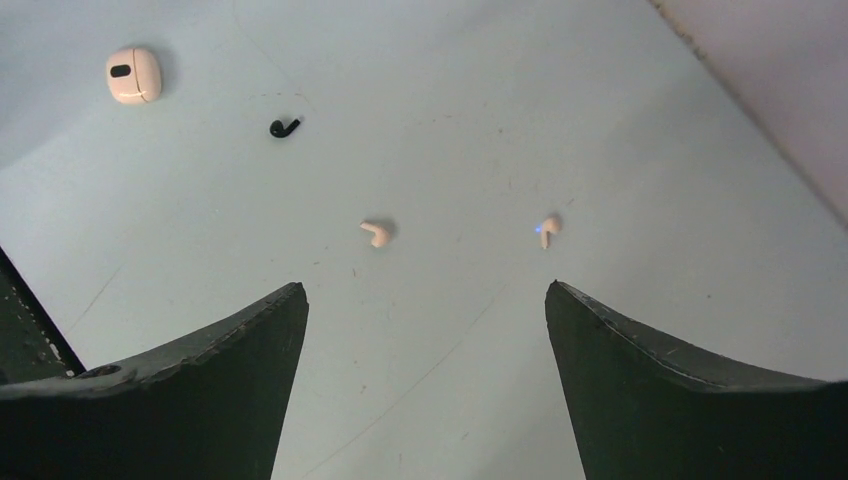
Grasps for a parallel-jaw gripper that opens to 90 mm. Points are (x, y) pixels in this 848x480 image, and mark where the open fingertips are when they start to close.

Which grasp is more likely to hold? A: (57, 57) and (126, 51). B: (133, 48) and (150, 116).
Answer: B

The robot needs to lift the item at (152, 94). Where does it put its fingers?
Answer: [[106, 86], [172, 77]]

